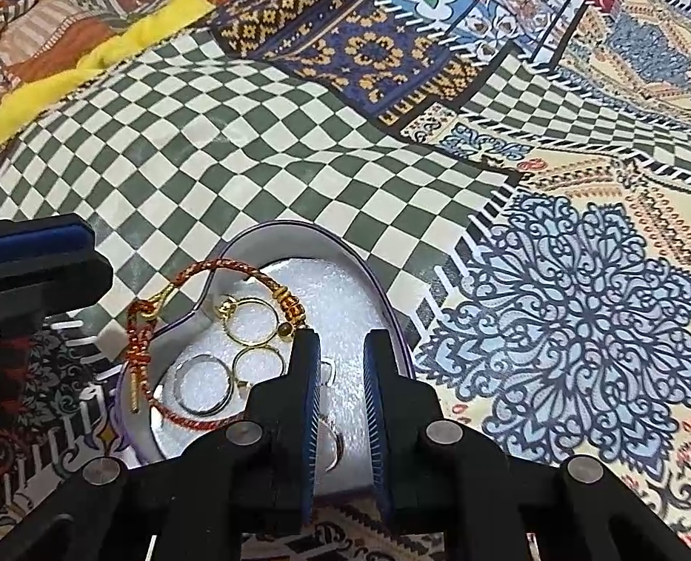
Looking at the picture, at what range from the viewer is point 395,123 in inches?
10.18

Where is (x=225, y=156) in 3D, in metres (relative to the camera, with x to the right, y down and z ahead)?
(-0.059, -0.061, 0.215)

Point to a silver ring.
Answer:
(201, 382)

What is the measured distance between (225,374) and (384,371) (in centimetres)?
7.1

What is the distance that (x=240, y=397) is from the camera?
14.7cm

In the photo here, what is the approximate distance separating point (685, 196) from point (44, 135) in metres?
0.372

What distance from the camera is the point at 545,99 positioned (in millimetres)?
297

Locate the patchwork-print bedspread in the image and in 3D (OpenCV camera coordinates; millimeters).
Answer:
[571,336], at (88, 24, 163)

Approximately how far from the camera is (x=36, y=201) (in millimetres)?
206

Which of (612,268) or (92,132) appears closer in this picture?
(612,268)

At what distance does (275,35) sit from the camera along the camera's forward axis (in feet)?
0.943

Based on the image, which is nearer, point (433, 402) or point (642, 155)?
point (433, 402)

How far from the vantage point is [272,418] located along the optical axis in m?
0.089

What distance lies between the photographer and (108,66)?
1.050 ft

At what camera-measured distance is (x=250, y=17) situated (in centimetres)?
27.5

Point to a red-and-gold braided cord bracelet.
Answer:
[141, 343]

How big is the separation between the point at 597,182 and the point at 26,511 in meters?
0.301

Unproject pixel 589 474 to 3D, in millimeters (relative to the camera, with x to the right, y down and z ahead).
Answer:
(43, 35, 68)

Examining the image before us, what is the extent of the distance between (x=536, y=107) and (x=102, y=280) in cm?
29.6

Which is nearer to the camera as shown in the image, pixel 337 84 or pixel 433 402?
pixel 433 402
